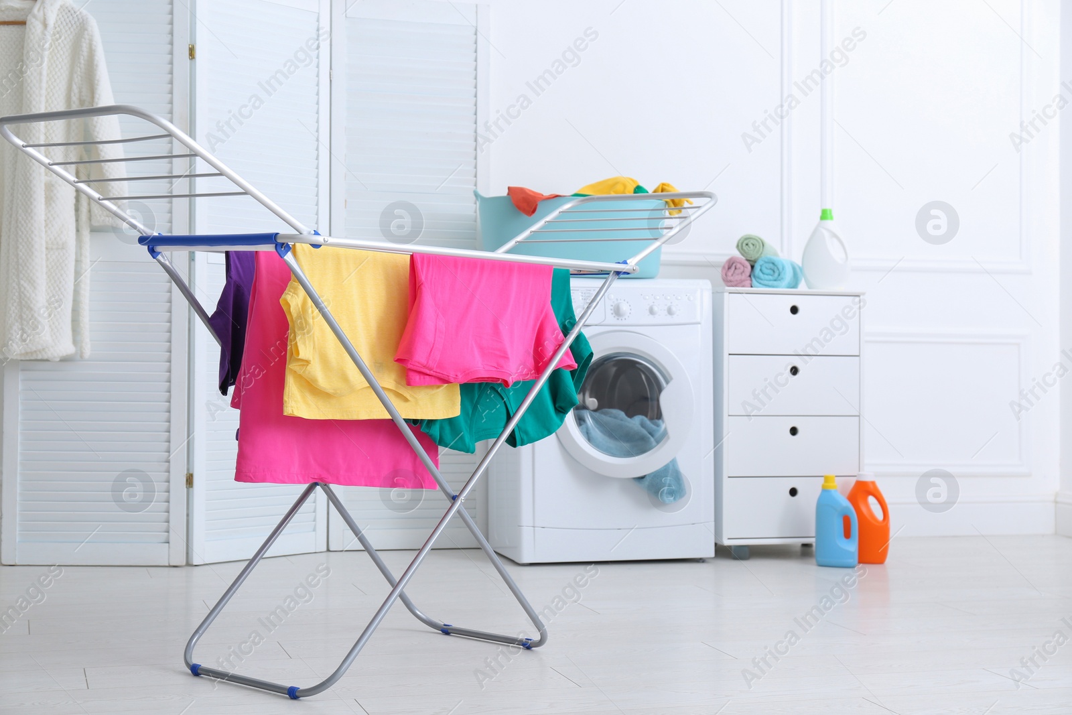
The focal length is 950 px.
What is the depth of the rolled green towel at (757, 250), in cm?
336.7
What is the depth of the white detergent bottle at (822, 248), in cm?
343.9
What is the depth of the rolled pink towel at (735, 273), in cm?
333.0
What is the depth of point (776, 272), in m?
3.33
